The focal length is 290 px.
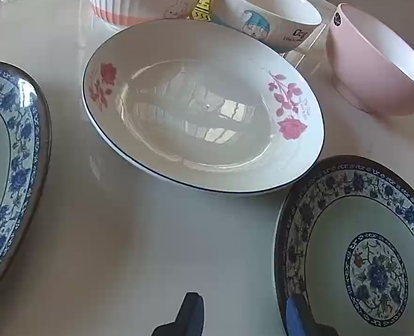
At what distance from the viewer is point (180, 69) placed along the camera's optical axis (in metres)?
0.232

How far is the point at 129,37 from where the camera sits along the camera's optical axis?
0.198 meters

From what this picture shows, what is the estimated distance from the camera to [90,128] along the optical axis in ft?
0.587

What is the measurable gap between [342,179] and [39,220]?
198 mm

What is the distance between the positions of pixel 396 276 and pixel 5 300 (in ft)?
0.852

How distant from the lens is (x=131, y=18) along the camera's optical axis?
0.213m

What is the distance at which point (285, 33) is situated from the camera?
0.232m

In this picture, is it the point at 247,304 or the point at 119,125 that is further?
the point at 119,125

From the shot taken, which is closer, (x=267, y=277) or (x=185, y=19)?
(x=267, y=277)

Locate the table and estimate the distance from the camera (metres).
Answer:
[116,237], 0.146 metres

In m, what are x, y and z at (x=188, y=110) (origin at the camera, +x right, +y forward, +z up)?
(-0.014, 0.209, 0.043)

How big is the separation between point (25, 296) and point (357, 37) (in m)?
0.302

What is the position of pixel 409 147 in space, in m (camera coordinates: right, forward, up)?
(0.242, 0.292, 0.036)

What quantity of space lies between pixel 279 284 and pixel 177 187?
3.18 inches

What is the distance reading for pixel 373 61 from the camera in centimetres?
21.4

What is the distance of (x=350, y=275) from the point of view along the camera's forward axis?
16.6 centimetres

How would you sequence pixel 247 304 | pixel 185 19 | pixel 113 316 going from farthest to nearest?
pixel 185 19, pixel 247 304, pixel 113 316

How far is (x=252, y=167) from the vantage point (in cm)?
19.2
